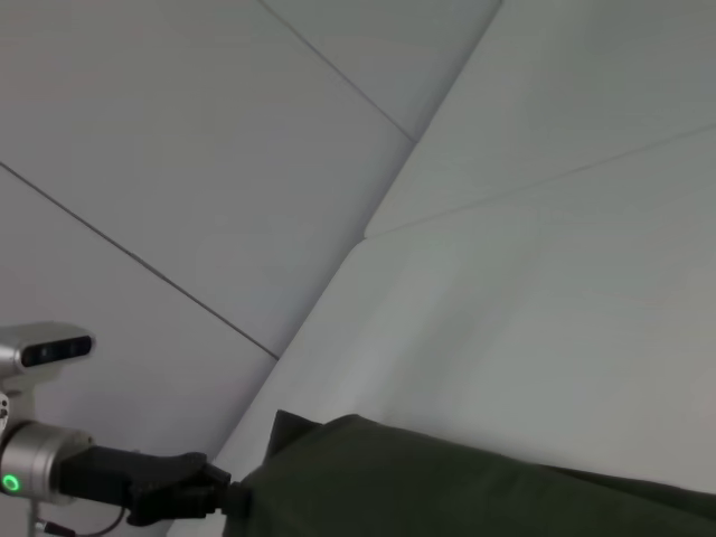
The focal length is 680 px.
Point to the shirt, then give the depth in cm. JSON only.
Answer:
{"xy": [449, 492], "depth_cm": 39.0}

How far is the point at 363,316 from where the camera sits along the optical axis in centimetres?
75.7

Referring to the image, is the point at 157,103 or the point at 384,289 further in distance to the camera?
the point at 157,103

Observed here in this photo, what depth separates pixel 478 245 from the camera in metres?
0.627

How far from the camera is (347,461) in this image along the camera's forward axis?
1.587 ft

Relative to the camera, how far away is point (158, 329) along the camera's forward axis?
34.24 inches

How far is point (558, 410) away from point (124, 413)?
24.15 inches

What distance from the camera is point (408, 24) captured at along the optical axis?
104.9cm

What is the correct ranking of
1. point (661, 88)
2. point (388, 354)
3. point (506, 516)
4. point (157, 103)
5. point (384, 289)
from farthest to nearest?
point (157, 103) → point (384, 289) → point (388, 354) → point (661, 88) → point (506, 516)

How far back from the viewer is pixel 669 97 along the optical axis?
523mm

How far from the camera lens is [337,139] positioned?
0.992 m

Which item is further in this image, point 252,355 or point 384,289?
point 252,355

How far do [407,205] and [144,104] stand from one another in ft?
1.184

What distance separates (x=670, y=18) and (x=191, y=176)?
58.6 centimetres

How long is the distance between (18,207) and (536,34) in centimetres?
67.3

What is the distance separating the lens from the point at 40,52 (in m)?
0.823

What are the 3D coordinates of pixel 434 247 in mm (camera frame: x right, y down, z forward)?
(74, -26, 711)

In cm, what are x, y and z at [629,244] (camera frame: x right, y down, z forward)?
(17.4, -1.8, 44.8)
